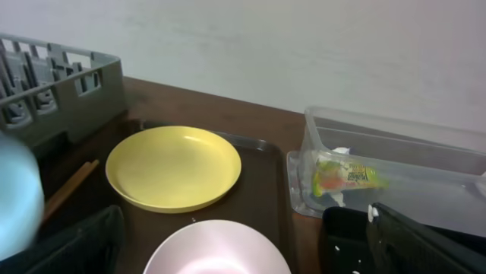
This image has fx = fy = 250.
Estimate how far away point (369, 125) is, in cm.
41.5
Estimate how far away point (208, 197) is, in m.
0.321
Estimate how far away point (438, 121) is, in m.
0.555
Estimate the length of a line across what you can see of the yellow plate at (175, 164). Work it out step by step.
Actual size ≈ 17.9 cm
Edges: (105, 169), (240, 169)
Size in the image = 240 - 105 = 135 px
